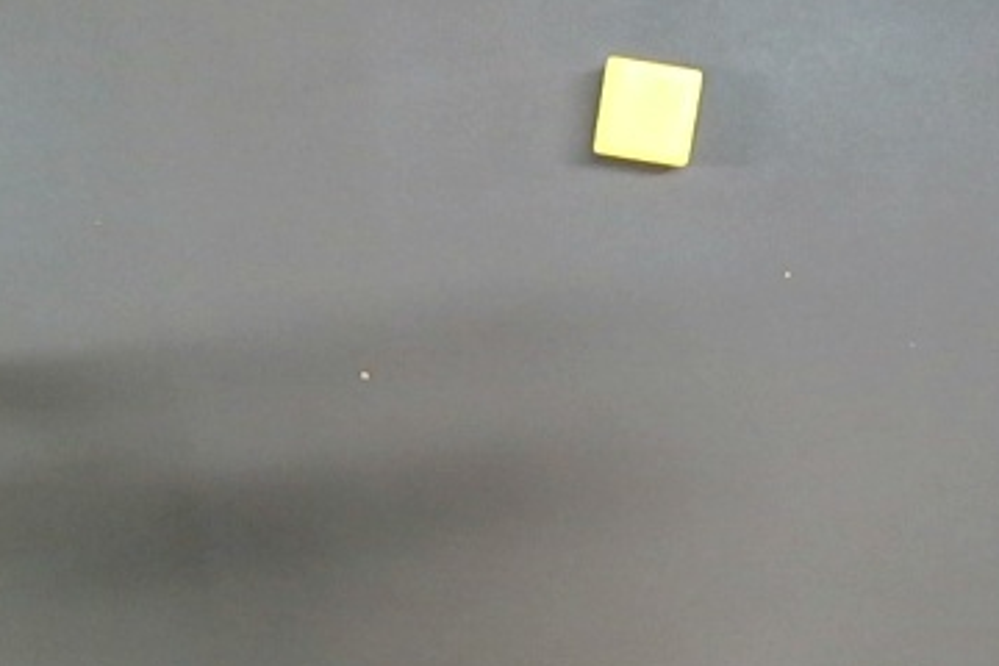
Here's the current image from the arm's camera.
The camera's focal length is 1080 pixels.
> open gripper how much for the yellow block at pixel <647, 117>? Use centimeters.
Around 5 cm.
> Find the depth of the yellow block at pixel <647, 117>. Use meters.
Around 0.54 m.
